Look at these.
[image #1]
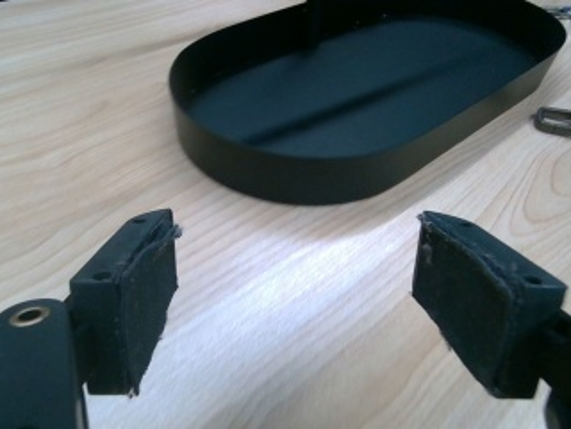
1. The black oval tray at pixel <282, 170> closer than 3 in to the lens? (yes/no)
No
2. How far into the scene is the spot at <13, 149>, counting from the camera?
8.1 in
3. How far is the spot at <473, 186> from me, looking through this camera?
8.1 in
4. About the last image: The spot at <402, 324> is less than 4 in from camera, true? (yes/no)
No
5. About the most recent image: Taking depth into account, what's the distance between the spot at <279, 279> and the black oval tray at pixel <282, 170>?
1.9 in
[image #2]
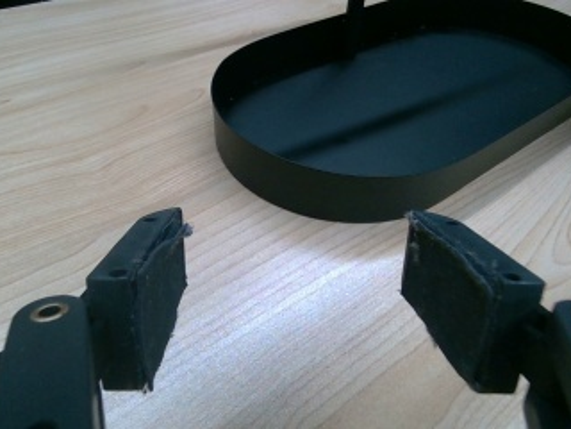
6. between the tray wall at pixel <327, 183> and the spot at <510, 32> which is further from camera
The spot at <510, 32>
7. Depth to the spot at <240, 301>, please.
6.2 in
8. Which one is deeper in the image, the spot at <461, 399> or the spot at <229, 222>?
The spot at <229, 222>
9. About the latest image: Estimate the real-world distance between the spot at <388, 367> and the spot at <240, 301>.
2.4 in
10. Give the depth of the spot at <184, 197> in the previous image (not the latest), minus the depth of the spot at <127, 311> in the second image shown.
4.8 in
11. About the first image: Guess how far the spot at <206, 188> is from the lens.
7.7 in
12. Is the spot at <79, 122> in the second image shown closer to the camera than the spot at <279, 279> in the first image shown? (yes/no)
No
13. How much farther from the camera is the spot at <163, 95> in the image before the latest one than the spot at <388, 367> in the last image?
4.2 in
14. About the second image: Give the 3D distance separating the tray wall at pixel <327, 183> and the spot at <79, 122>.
6.5 in
